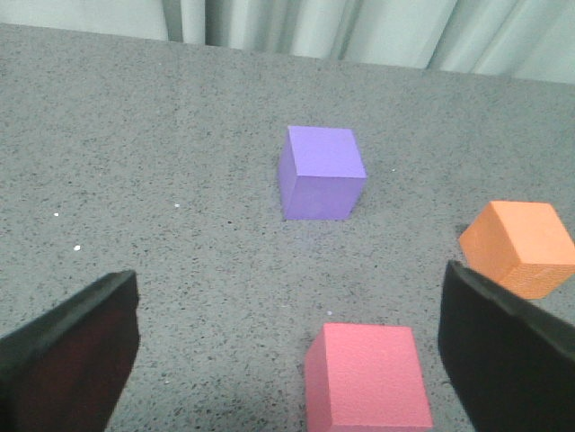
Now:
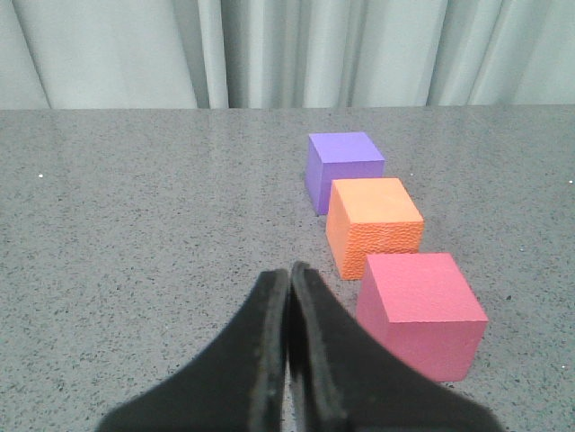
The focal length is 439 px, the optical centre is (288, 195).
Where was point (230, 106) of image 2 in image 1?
[207, 42]
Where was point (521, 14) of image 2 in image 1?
out of view
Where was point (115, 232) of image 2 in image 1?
[55, 223]
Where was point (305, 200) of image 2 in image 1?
[273, 196]
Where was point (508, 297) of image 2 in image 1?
hidden
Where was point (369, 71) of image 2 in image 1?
[372, 21]
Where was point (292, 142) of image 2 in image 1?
[270, 108]
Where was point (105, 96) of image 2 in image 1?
[56, 14]
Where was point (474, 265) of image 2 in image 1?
[435, 304]
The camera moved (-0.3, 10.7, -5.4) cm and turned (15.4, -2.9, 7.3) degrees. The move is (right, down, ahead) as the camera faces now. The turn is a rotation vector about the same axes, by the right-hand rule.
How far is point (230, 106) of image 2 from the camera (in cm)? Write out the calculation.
Same point in image 1: (207, 42)
Lens distortion: small
Corrected for the turn = (207, 42) rotated by (-15.4, 2.9, -7.3) degrees = (223, 175)
Shift in y = 175 - 106 = 69 px
Pixels from centre = 175 - 195 = -20 px
Depth = (focal length · move down - pixels from centre · move ahead) / shift = (439 · 10.7 - (-20) · (-5.4)) / 69 = (4697.3 - 108) / 69 = 4589.3 / 69 = 66.5 cm
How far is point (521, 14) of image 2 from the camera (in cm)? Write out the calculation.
Same point in image 1: out of view, so can't triangulate
Depth by eye ≈ 63.5 cm
